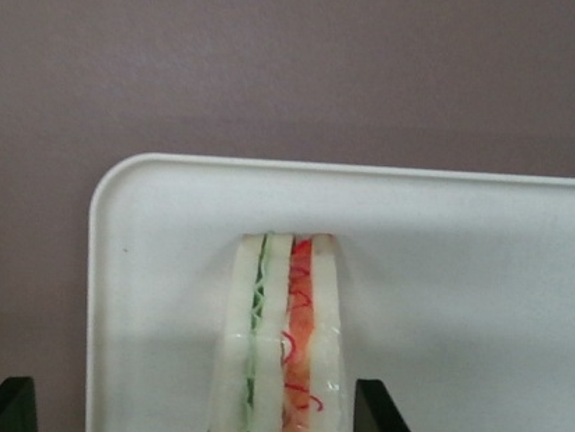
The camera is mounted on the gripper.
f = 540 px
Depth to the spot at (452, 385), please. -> Maybe 11.4 inches.
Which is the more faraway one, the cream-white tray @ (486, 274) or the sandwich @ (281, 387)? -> The cream-white tray, I'd say.
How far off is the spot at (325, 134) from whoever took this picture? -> Close to 10.8 inches.
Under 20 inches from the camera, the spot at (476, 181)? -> Yes
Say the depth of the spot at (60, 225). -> Roughly 11.0 inches.
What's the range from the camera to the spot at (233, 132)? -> The spot at (233, 132) sits about 10.8 inches away.
